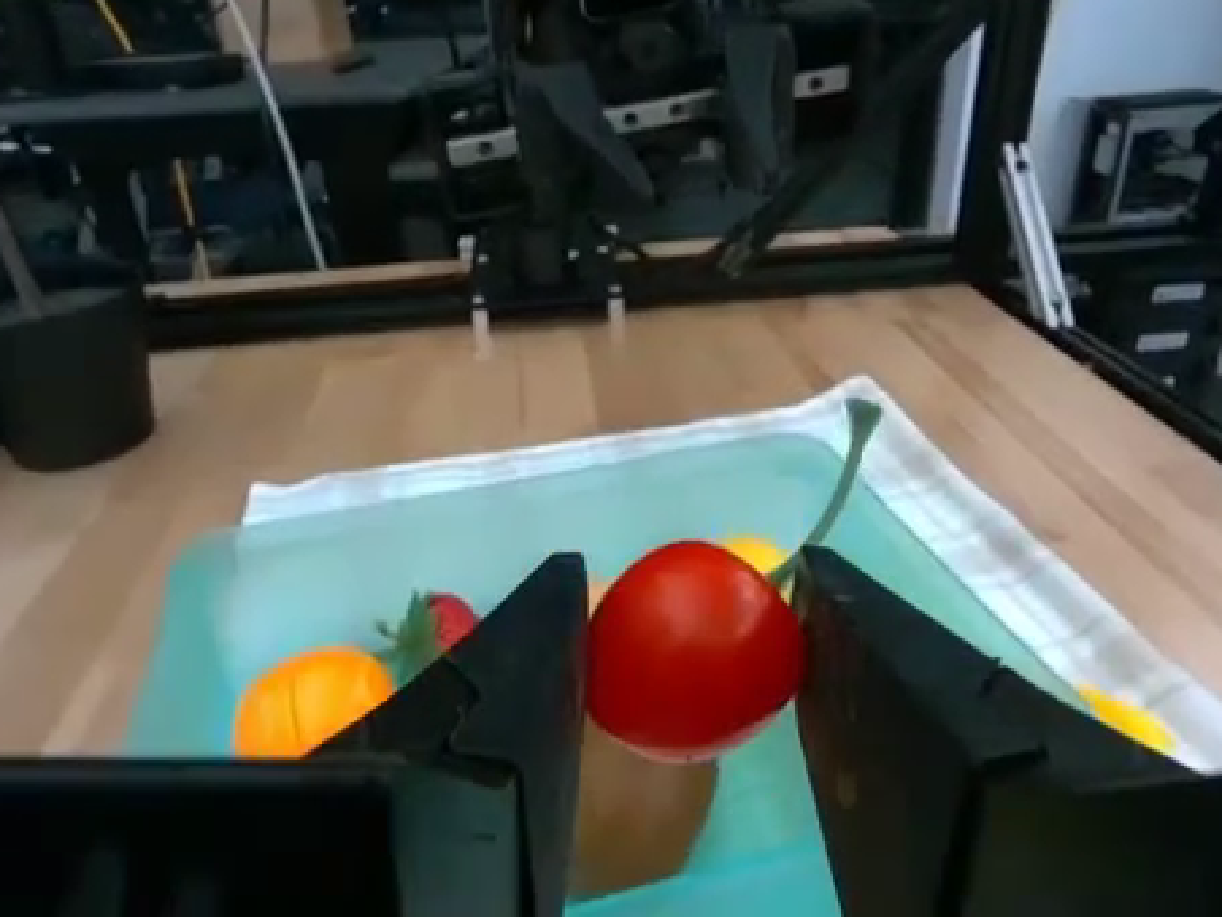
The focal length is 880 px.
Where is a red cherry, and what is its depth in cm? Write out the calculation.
Position in the image: (690, 650)
Edges: (607, 735), (766, 576)
Span in the image = sqrt((766 - 607)^2 + (735 - 576)^2) = 225 px
Physical span: about 2.5 cm
Depth = focal length * physical span / span in the image = 880 * 2.5 / 225 = 9.8 cm
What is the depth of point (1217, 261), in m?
0.741
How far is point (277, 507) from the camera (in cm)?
47.0
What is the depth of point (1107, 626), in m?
0.347
